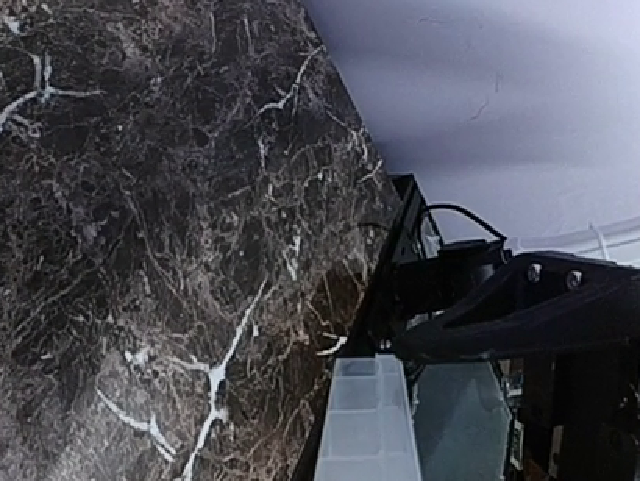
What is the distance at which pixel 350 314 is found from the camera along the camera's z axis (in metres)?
0.535

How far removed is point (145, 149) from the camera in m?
0.350

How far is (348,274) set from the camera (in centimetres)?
55.3

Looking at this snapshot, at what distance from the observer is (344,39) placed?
0.692m

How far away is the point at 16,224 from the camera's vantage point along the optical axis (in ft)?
0.839

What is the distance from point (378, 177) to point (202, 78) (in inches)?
12.34

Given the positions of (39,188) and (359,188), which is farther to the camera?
(359,188)

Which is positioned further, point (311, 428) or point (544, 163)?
point (544, 163)

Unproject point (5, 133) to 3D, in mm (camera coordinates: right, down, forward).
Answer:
(-174, -61, 259)

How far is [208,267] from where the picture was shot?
38.0 centimetres

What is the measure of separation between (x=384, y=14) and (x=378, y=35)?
3.0 centimetres

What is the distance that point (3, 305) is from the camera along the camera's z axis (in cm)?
24.0

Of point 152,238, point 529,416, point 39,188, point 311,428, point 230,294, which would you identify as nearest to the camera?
point 529,416

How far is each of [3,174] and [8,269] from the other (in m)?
0.052

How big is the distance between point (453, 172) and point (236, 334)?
47.9 cm

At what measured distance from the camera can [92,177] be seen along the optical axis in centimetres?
30.8

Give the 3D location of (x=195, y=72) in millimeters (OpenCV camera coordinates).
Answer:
(-101, -135, 412)

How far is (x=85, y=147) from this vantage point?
1.003ft

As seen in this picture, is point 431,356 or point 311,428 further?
point 311,428

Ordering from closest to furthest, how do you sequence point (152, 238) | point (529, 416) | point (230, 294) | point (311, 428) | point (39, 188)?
point (529, 416), point (39, 188), point (152, 238), point (230, 294), point (311, 428)

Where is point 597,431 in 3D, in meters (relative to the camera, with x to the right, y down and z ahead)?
(0.103, 0.070, 0.172)

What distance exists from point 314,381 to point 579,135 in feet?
1.602

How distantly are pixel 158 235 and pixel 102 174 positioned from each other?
5.6cm
